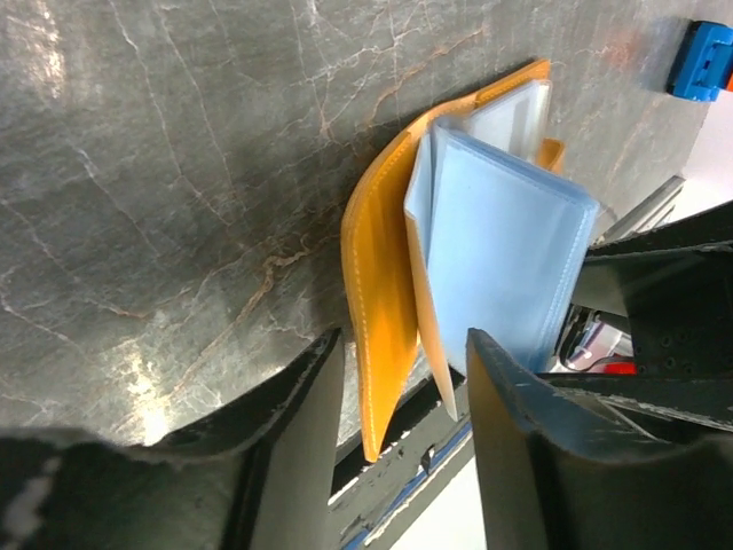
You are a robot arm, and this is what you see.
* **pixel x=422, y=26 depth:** 15.2 centimetres
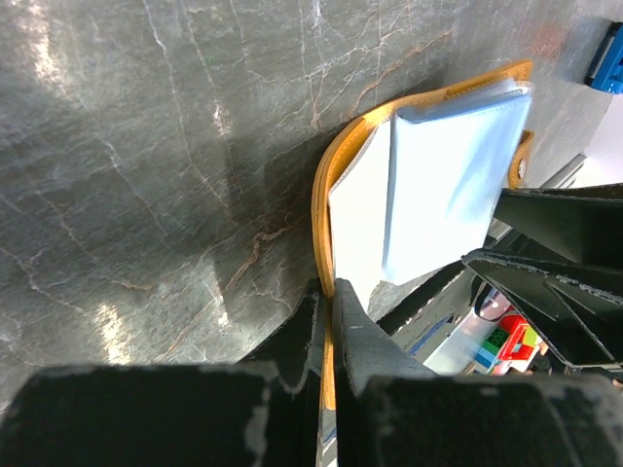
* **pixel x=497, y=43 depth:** 20.1 centimetres
